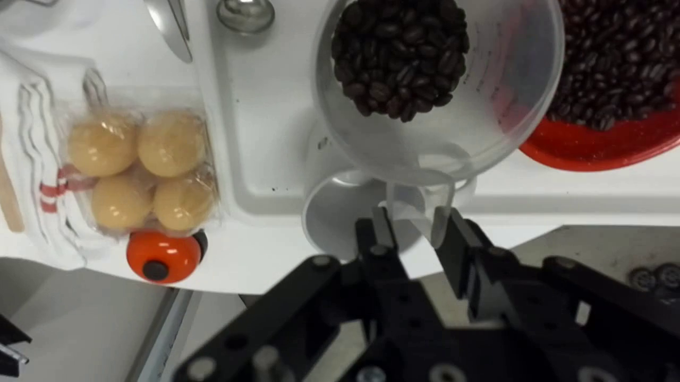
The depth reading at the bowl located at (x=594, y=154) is 10.7 in.
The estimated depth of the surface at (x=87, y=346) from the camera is 44.2 in.
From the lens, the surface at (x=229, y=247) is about 15.3 in away.
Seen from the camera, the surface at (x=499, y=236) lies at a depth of 14.9 in.
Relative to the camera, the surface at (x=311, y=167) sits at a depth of 10.6 in.
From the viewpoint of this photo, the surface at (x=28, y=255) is 13.8 in away.
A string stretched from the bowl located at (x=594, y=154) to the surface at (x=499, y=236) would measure 5.2 in.
